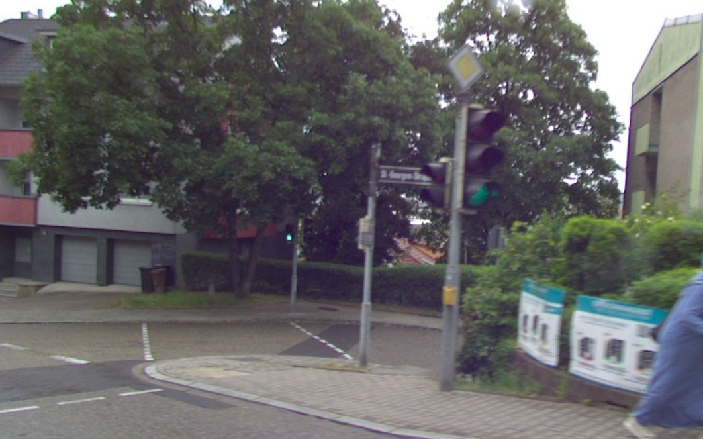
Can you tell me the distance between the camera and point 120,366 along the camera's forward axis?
1118cm

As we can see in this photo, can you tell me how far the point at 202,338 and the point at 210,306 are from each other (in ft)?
17.2

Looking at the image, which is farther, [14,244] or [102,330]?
[14,244]

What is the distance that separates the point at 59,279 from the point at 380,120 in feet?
57.5

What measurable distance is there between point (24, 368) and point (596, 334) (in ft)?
29.6

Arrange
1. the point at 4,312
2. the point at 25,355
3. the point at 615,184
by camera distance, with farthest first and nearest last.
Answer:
the point at 615,184 > the point at 4,312 > the point at 25,355

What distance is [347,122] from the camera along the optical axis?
60.8 feet

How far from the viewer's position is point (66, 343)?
1577 centimetres

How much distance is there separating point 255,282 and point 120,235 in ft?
21.3

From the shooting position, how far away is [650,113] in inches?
1122

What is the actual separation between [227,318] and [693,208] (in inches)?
635

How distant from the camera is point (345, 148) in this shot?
19.0 meters

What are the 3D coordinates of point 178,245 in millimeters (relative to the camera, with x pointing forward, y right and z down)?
(27339, -6874, 1068)

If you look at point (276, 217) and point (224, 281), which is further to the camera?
point (224, 281)

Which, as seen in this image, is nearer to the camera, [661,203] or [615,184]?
[661,203]

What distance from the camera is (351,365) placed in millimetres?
14148

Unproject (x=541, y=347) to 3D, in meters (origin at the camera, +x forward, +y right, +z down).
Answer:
(7.23, 2.14, 1.41)

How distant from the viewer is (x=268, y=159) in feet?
60.4

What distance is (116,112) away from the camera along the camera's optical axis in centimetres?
1877

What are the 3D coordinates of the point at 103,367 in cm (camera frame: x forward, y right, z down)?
(1119, -403, 237)

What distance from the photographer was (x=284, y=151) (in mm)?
18516

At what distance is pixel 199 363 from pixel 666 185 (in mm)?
20370

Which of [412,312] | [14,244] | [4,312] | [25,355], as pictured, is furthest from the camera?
[14,244]
